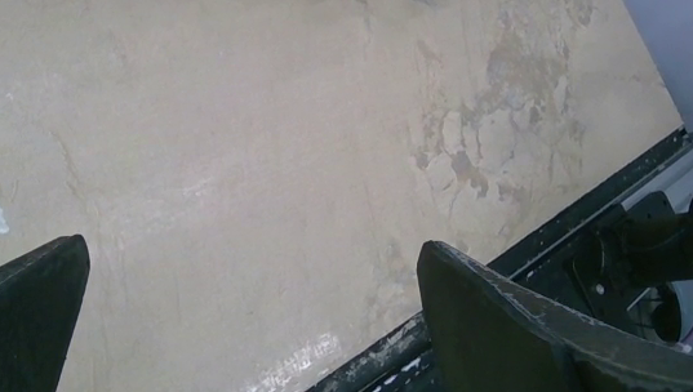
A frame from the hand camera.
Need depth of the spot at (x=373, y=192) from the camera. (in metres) 0.450 metres from the camera.
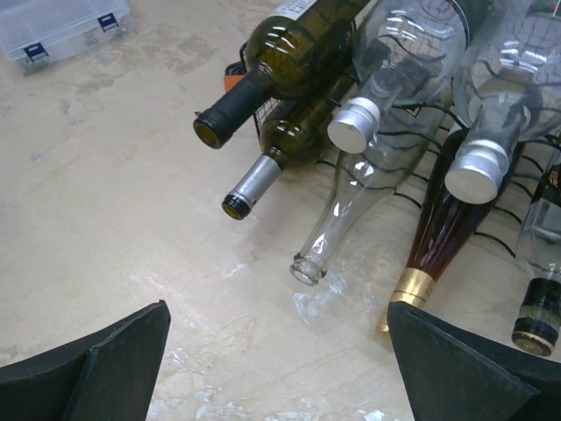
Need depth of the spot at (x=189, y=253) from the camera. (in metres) 0.417 metres from the camera.
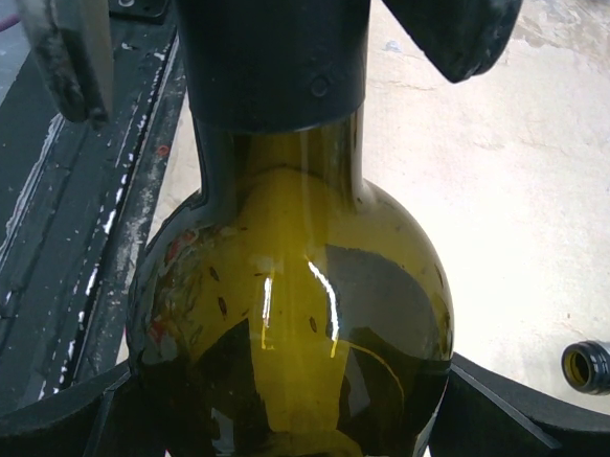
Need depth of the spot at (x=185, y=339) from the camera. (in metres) 0.087 metres from the camera.
